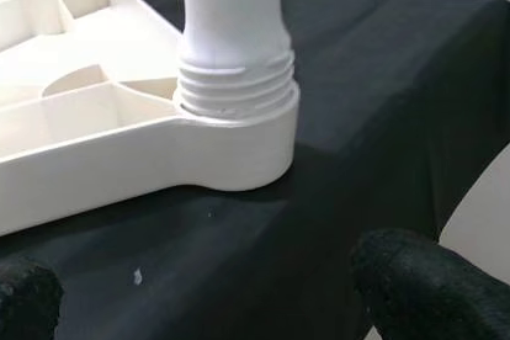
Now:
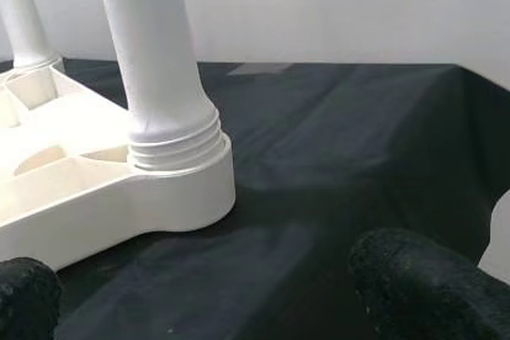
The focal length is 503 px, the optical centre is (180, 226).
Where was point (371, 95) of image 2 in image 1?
[410, 23]
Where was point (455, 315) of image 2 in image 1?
on the gripper
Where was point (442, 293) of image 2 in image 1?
on the gripper
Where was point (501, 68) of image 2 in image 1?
out of view
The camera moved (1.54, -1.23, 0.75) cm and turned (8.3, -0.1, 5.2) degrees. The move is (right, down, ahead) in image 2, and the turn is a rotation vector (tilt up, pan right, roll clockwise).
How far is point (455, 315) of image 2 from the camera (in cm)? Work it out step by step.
Same point in image 1: it moves with the camera, so can't triangulate
Depth ≈ 6.9 cm
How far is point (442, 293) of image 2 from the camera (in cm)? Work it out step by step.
Same point in image 1: it moves with the camera, so can't triangulate
Depth ≈ 7.2 cm
